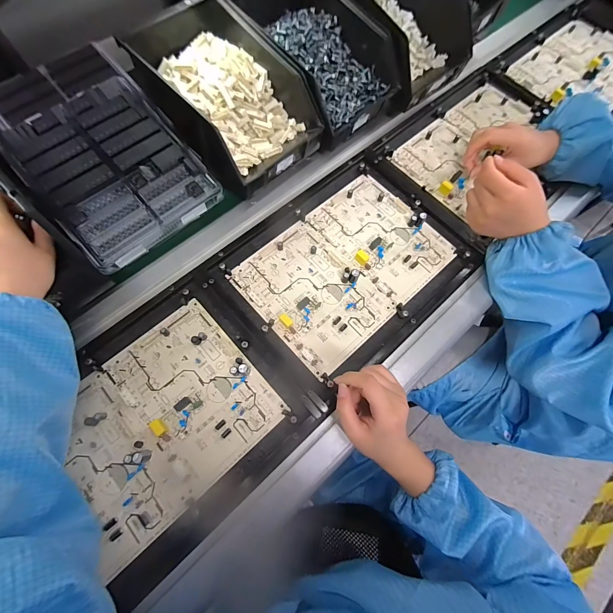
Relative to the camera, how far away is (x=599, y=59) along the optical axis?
2.042ft

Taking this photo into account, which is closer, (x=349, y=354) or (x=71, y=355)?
(x=71, y=355)

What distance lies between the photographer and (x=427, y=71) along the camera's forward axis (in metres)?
0.538

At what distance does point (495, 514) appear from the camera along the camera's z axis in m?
0.307

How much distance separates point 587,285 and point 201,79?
0.570 metres

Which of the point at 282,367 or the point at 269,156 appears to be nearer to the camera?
the point at 282,367

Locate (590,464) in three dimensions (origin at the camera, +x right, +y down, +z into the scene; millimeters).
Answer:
(971, 540, 1032)

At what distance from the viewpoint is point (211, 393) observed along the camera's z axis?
380 millimetres

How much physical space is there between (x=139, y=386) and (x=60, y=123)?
0.331m

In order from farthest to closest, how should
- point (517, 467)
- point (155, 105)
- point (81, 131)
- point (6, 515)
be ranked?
point (517, 467)
point (155, 105)
point (81, 131)
point (6, 515)

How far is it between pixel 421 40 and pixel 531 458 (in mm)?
1234

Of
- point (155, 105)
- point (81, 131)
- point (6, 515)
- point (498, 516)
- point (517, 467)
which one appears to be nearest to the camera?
point (6, 515)

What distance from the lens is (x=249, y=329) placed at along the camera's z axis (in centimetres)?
41.0

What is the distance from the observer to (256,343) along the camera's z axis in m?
0.405

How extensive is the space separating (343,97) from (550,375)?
49.4 cm

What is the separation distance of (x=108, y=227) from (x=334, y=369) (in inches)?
12.81

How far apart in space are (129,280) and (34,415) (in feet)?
0.652

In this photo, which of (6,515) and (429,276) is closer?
(6,515)

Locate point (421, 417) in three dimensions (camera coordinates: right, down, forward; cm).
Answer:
(40.8, 39.3, 107.7)

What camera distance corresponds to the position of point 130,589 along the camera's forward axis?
30.3 centimetres

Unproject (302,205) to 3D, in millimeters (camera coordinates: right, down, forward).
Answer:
(-6, -157, 481)

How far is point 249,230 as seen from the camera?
18.36 inches

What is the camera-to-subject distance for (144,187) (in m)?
0.379
